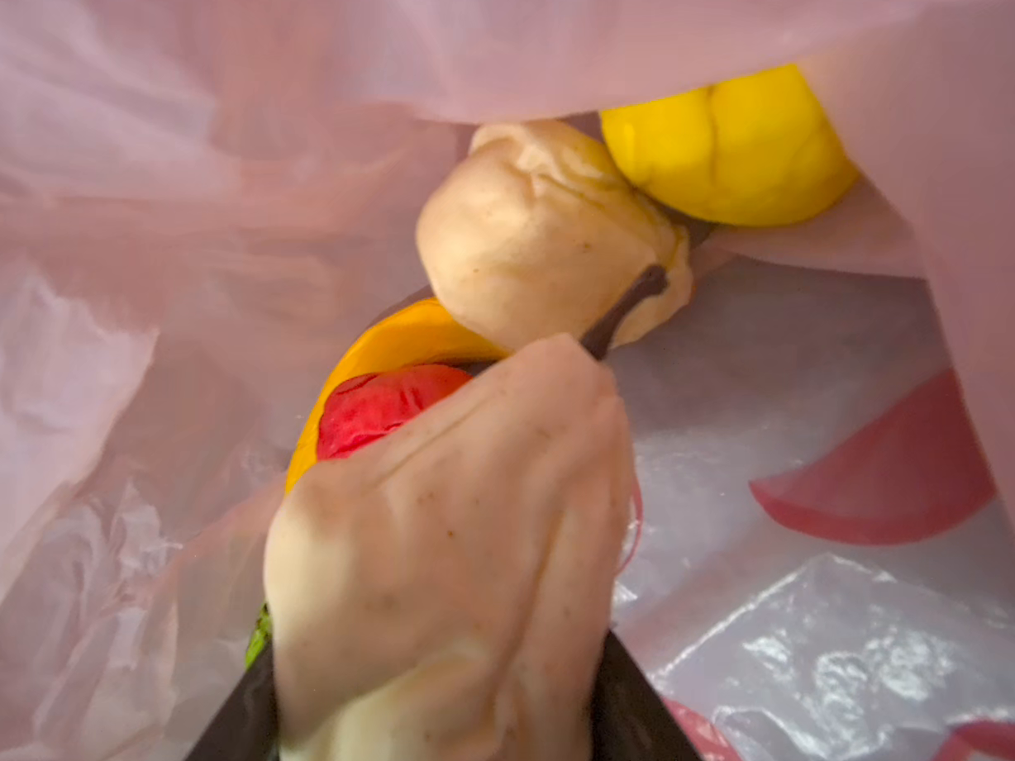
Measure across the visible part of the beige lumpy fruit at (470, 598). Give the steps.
Physical size ~ 5.1 cm
Endpoints: (265, 598), (612, 598)
Size in pixels = 612 - 265 = 347 px
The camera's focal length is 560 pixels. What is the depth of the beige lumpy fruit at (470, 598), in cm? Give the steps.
Depth = focal length * physical size / size in pixels = 560 * 5.1 / 347 = 8.2 cm
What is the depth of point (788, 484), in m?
0.157
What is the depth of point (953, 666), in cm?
13.1
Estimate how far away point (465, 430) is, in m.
0.088
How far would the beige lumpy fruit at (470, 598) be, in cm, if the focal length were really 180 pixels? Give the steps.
Depth = focal length * physical size / size in pixels = 180 * 5.1 / 347 = 2.6 cm
